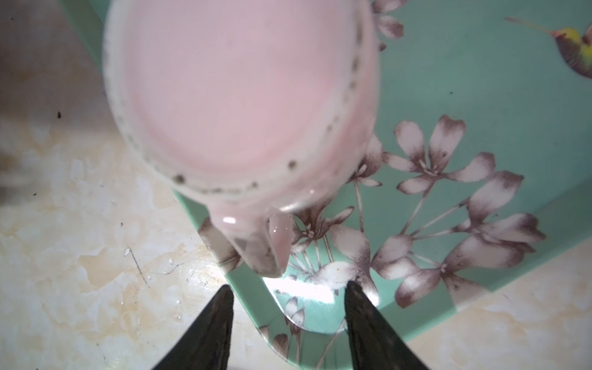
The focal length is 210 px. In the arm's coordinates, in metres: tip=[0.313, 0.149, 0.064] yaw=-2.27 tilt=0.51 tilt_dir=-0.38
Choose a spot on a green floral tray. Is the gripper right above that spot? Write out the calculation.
Green floral tray: at (455, 208)
Going straight down, the gripper lands at: (297, 255)
Offset right in the image ≈ 0.097 m
Offset up in the image ≈ 0.032 m
Image right, in the arm's axes = (cos(yaw), sin(yaw)) = (cos(-2.27), sin(-2.27)) = (-0.644, -0.765)
Image up, in the arm's axes = (-sin(yaw), cos(yaw)) = (0.765, -0.644)
Move = offset right × image right + offset up × image up = 0.097 × (-0.644, -0.765) + 0.032 × (0.765, -0.644) = (-0.038, -0.095) m
Goal = tip + move = (0.313, 0.149) + (-0.038, -0.095) = (0.275, 0.054) m
Distance to move = √((-0.038)² + (-0.095)²) = 0.102 m
Lined up (within 0.02 m)? 0.102 ≥ 0.02, so no
